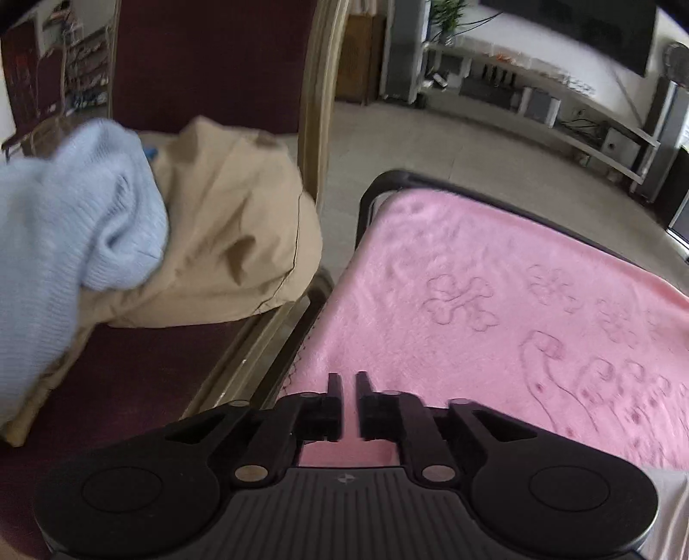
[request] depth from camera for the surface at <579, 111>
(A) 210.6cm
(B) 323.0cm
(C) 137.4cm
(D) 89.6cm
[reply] C
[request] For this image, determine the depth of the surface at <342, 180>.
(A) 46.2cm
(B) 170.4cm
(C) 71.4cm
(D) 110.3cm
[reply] D
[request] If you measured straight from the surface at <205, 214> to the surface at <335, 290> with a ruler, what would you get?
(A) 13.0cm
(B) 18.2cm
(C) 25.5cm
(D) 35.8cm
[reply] A
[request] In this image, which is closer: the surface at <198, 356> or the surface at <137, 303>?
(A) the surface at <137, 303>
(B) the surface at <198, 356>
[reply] A
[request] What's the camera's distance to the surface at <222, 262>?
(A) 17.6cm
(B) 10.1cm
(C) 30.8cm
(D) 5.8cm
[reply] A
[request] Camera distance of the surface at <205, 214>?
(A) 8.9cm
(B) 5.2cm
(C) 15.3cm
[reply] C
